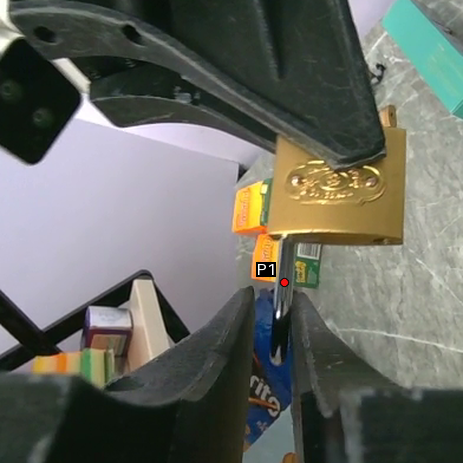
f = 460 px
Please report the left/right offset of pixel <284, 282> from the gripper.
4 mm right
